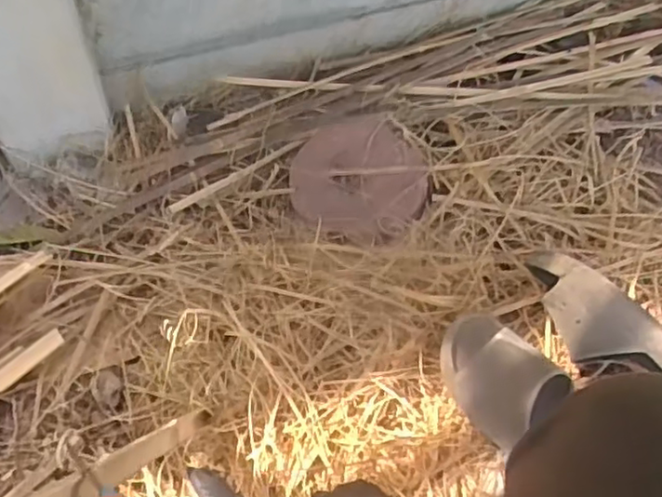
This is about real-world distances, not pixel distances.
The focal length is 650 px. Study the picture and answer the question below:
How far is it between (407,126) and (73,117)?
54.5cm

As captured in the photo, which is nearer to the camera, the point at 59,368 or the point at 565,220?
the point at 59,368

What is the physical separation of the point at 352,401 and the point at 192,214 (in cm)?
40.0

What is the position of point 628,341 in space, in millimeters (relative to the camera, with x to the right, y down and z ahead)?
(357, 111, 778)

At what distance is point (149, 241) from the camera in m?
1.02

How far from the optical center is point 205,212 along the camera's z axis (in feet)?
3.31

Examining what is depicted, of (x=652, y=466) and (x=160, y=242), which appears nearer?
(x=652, y=466)

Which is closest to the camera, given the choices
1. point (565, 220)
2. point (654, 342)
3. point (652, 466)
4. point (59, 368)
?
point (652, 466)

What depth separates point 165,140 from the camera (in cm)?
111.0

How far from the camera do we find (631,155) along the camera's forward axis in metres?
1.08

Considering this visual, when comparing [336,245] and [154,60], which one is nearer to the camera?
[336,245]

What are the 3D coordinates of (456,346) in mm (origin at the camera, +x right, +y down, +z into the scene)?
(162, 127, 840)

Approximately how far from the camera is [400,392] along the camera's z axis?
818 mm

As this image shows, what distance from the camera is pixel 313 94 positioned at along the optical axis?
3.739 feet

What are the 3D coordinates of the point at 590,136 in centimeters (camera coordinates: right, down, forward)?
(43.1, -18.6, 107.5)

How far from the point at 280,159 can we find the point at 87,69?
331mm

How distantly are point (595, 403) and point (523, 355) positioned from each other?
0.42m

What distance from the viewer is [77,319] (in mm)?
924

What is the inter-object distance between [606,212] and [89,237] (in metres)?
0.80

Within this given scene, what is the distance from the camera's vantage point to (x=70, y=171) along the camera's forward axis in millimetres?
1072

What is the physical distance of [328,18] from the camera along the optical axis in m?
1.15

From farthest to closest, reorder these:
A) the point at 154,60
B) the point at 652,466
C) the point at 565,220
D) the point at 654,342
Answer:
the point at 154,60
the point at 565,220
the point at 654,342
the point at 652,466

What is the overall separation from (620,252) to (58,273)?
822 mm
